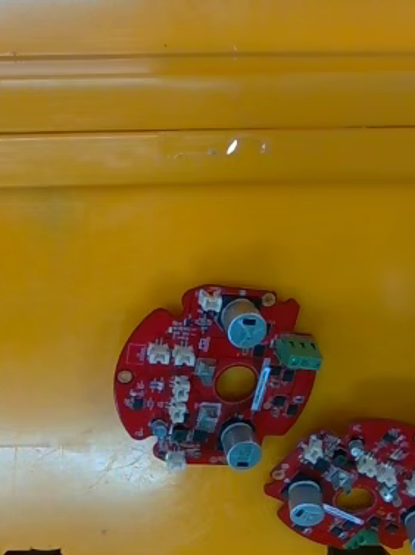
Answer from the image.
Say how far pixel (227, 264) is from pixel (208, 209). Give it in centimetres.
2.5 centimetres.
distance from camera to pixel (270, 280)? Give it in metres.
0.250 metres.
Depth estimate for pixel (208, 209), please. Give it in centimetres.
23.8 centimetres.
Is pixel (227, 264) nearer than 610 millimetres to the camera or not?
Yes.
